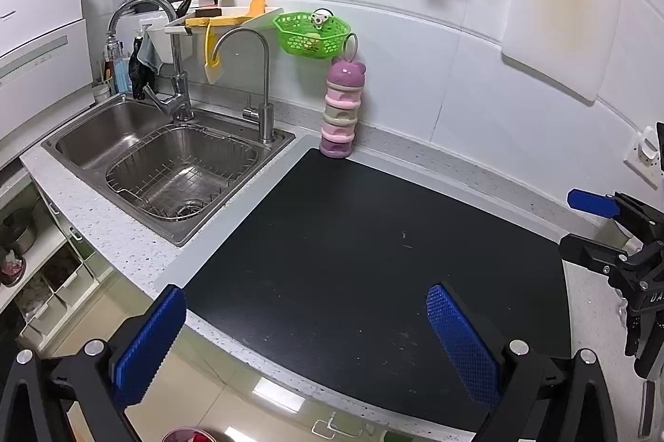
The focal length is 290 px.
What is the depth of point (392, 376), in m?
0.306
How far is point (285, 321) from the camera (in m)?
0.360
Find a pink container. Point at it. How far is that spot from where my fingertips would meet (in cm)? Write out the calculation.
Where the fingertips would meet: pixel (302, 281), depth: about 13.1 cm
Pink container: pixel (332, 133), depth: about 60.5 cm
Ahead = object depth - fingertip depth = 60.5 - 13.1 = 47.4 cm
Right of the fingertips: about 6.1 cm
Down from the fingertips: about -18.9 cm
Straight-line distance = sqrt(ahead^2 + right^2 + down^2) = sqrt(47.4^2 + 6.1^2 + (-18.9)^2) = 51.4 cm
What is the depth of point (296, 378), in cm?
30.5
